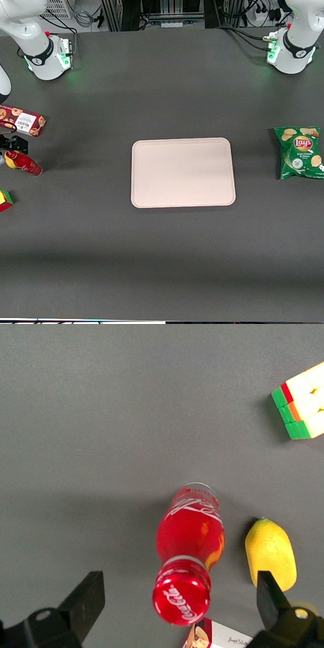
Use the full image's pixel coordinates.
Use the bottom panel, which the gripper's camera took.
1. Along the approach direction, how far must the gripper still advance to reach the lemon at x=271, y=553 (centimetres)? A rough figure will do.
11 cm
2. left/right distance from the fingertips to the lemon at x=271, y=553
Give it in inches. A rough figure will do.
3 in to the right
